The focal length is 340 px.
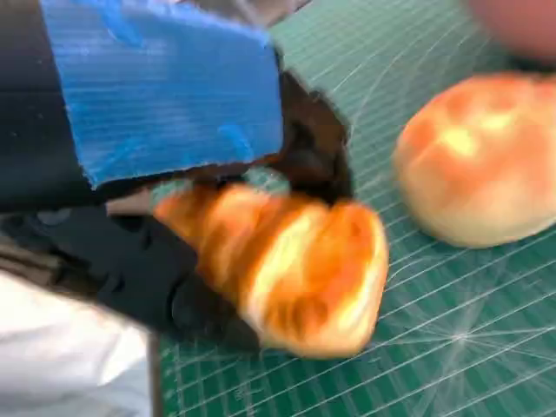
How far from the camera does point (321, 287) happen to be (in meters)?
0.117

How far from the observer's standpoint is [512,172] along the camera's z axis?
118 mm

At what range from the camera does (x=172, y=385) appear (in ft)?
0.512

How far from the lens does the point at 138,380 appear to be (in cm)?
59.6

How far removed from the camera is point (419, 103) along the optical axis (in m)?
0.214

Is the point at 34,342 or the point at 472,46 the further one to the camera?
the point at 34,342

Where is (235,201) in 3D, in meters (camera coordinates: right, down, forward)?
(-0.016, -0.003, 0.136)

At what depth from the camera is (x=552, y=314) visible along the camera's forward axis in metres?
0.122

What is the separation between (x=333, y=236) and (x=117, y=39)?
93 mm

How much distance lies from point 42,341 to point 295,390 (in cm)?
48.9

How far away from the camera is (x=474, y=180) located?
0.123 m

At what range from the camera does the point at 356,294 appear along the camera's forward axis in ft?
0.367

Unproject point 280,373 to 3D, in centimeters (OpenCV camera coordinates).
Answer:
(0.1, 6.9, 14.3)

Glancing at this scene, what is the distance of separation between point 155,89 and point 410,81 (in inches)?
8.51

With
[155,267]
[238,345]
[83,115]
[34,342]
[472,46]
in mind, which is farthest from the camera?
[34,342]

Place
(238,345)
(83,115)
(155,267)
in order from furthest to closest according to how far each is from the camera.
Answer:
(238,345) → (155,267) → (83,115)

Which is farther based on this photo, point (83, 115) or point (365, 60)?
point (365, 60)

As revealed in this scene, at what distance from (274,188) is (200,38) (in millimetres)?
153

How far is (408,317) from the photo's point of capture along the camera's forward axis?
139mm

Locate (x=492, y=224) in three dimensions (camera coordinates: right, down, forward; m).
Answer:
(0.080, 0.005, 0.126)

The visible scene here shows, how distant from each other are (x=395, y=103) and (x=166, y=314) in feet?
0.645

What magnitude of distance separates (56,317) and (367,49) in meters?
0.544

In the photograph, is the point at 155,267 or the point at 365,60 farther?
the point at 365,60
